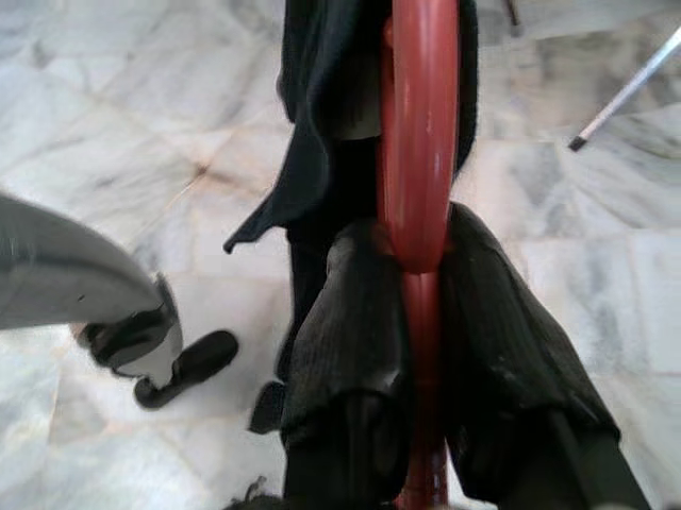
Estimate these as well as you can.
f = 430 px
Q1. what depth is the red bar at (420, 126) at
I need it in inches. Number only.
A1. 2.4

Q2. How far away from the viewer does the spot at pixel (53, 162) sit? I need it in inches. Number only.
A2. 38.1

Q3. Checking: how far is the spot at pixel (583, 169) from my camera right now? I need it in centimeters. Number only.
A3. 96.7

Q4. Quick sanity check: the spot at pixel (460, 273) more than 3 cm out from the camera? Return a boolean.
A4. True

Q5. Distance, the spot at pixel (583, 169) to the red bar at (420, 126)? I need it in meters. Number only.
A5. 1.063

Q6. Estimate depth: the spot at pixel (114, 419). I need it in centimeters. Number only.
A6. 71.9

